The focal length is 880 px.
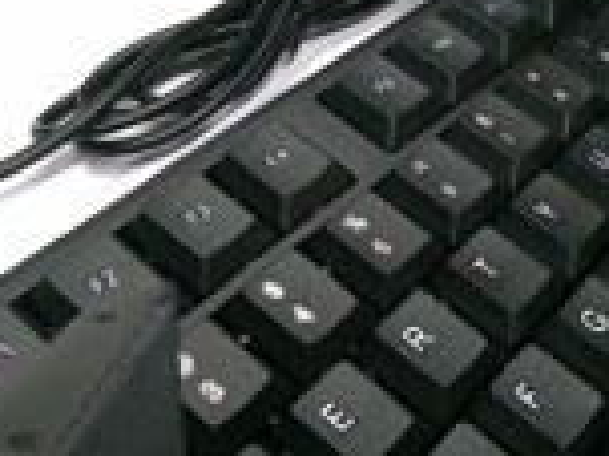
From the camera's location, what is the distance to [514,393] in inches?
5.02

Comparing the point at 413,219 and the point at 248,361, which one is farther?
the point at 413,219

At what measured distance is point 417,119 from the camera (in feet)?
0.55

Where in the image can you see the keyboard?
(490, 312)

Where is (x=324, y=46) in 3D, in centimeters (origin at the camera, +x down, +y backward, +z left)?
(-4.2, -20.9, -0.5)

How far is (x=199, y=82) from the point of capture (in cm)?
18.0

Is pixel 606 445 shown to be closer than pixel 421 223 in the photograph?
Yes

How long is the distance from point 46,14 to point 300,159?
8.7 cm

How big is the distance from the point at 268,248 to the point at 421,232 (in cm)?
2.6

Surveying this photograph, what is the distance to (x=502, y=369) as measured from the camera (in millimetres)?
136

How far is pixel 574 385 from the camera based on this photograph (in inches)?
5.10

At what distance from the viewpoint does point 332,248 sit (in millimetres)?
144

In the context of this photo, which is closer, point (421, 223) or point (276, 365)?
point (276, 365)

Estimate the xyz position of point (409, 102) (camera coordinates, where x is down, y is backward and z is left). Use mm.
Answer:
(-23, -165, -20)

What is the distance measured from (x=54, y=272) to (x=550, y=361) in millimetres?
77

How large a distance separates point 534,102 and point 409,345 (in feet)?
0.21

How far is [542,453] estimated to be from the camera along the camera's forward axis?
0.12 meters

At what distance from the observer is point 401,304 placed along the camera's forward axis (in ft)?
0.46
